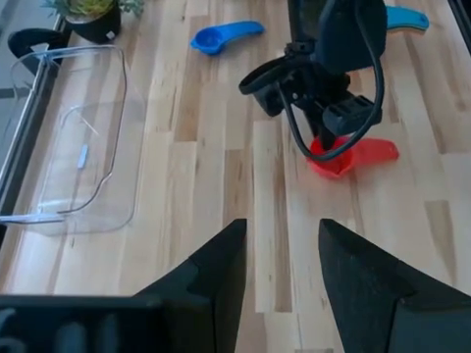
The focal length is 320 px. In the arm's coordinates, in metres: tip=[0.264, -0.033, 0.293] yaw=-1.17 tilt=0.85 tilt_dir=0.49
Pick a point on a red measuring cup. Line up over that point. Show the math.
Red measuring cup: pixel (375, 151)
Spot straight below the gripper: (295, 315)
Error right in the image ~ 0.122 m
Error up in the image ~ 0.206 m
Image right, in the arm's axes = (cos(yaw), sin(yaw)) = (cos(-1.17), sin(-1.17)) = (0.390, -0.921)
Image up, in the arm's axes = (-sin(yaw), cos(yaw)) = (0.921, 0.390)
Move = error right * image right + error up * image up = 0.122 * (0.390, -0.921) + 0.206 * (0.921, 0.390) = (0.237, -0.032) m
Target = tip + move = (0.264, -0.033) + (0.237, -0.032) = (0.501, -0.065) m
Distance to move = sqrt(0.237**2 + (-0.032)**2) = 0.239 m
Lined up before moving (within 0.02 m)? 0.239 >= 0.02, so no
